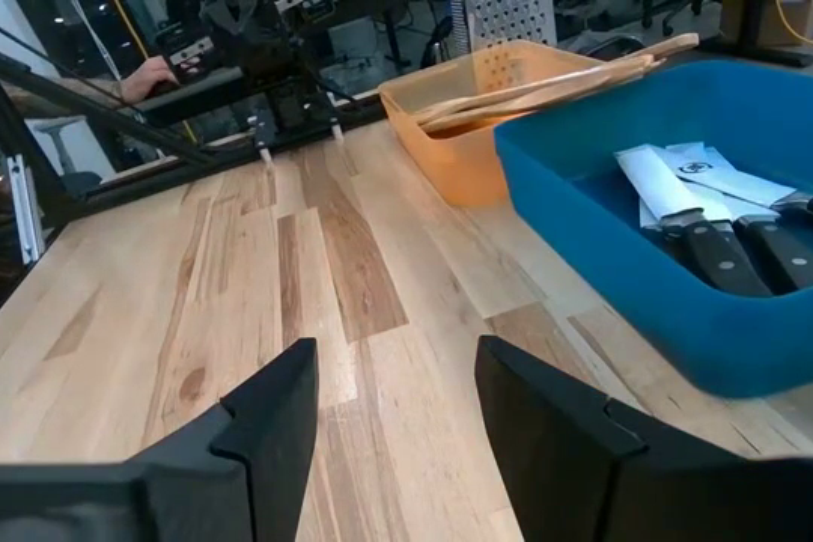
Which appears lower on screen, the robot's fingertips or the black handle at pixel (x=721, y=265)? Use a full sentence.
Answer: The robot's fingertips are lower in the photo.
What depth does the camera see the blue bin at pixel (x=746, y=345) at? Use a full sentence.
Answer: In camera coordinates, the blue bin has a depth of 19.6 centimetres.
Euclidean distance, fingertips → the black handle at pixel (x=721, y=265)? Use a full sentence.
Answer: The straight-line distance between the gripper tips and the black handle at pixel (x=721, y=265) is 23.6 centimetres.
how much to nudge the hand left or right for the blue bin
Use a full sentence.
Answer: To be in line with the blue bin, the fingertips should slide 14.6 centimetres right.
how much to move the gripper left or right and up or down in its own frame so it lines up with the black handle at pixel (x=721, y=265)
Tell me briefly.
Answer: The gripper should go 18.2 centimetres right and 3.3 centimetres down.
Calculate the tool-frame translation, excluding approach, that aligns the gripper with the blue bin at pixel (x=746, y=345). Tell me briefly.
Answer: Shift 14.6 centimetres right and 4.2 centimetres down.
